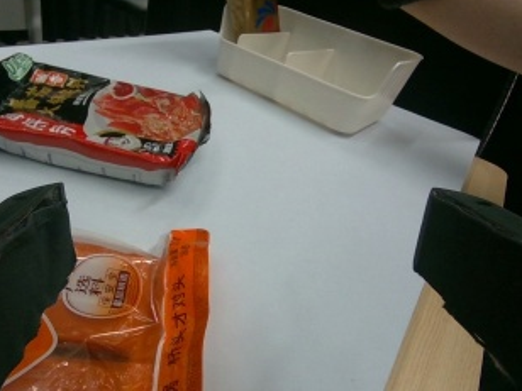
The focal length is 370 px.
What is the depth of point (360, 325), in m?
0.210
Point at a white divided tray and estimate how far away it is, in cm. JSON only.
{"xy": [326, 70], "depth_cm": 53.1}
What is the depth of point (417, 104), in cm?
66.7
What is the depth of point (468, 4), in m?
0.345
